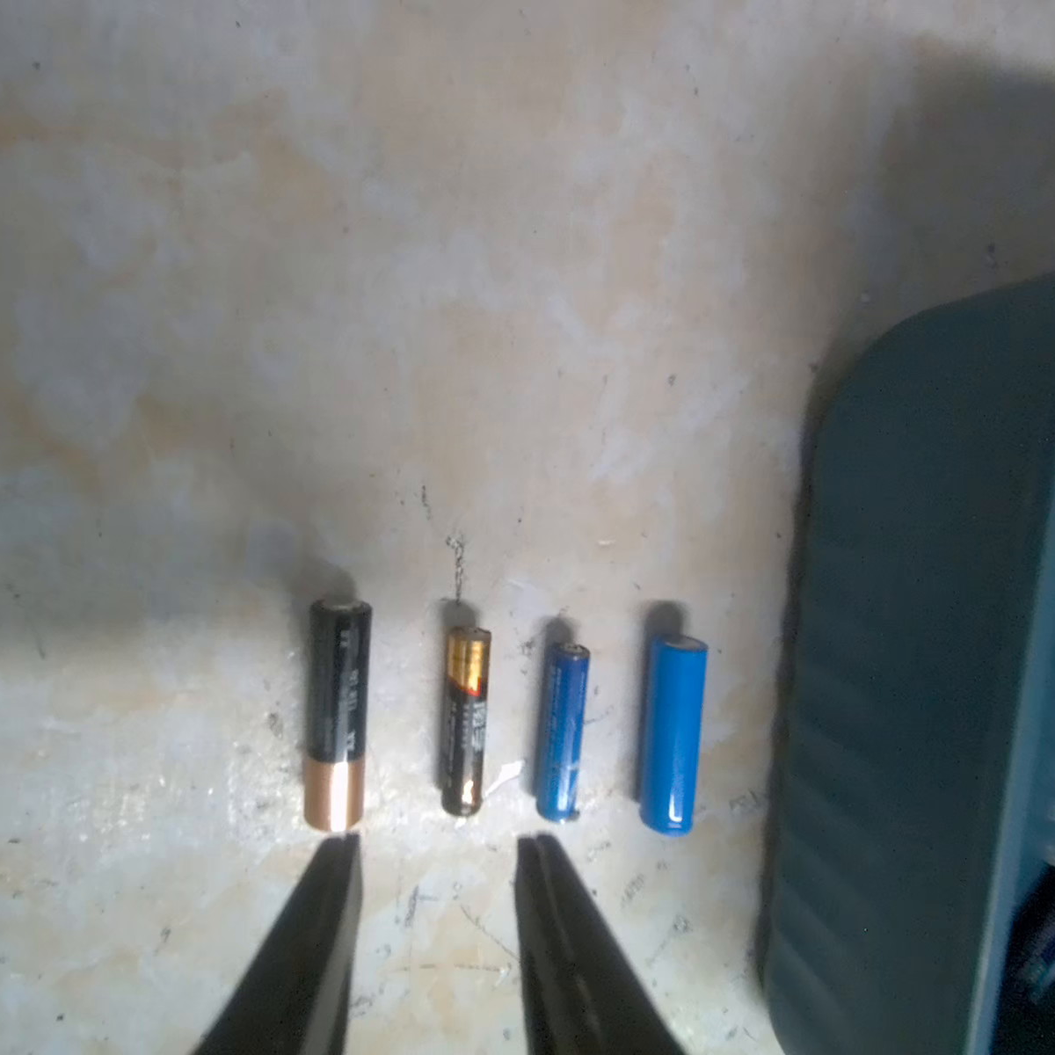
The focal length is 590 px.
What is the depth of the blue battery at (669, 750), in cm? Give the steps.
Physical size ≈ 5.0 cm
Edges: (662, 833), (680, 636)
Size in the image = √((680 − 662)² + (833 − 636)²) = 198 px
Distance from the camera = focal length × physical size ÷ size in the image = 590 × 5.0 ÷ 198 = 14.9 cm
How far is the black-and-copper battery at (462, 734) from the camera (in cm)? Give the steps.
Physical size ≈ 4.4 cm
Edges: (458, 816), (469, 628)
Size in the image = √((469 − 458)² + (816 − 628)²) = 188 px
Distance from the camera = focal length × physical size ÷ size in the image = 590 × 4.4 ÷ 188 = 13.8 cm
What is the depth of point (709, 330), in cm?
15.2
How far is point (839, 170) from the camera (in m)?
0.155
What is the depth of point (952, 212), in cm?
16.6
